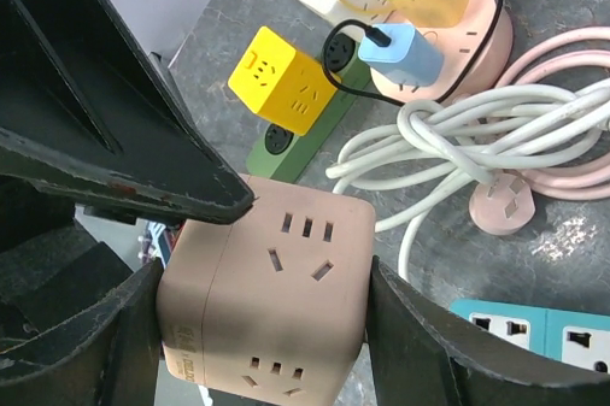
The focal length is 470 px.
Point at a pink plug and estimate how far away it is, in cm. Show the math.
Pixel: (502, 206)
Opposite edges: (473, 221), (530, 189)
Size in the image = √((530 - 473)² + (221 - 189)²) = 65 px
Physical size ≈ 3.8 cm
Depth = focal length · physical size / size in the image = 470 · 3.8 / 65 = 27.5 cm
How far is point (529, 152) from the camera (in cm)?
26.2
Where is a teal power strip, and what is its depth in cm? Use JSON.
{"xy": [604, 343], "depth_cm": 22.9}
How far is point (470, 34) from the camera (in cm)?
32.3
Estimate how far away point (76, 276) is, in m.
0.195
